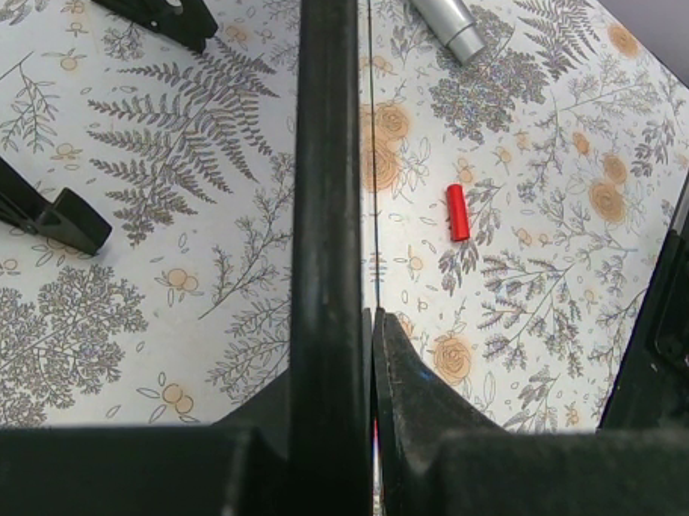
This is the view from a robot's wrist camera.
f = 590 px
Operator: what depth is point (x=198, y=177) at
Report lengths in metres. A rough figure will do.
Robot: about 0.34 m
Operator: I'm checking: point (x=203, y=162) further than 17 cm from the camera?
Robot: yes
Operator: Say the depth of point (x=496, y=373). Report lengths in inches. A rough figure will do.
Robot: about 15 in
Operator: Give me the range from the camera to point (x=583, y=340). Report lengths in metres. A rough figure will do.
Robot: about 0.42 m
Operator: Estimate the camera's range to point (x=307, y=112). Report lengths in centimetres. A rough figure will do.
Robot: about 7 cm
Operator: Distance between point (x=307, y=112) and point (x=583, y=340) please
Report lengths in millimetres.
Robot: about 397 mm
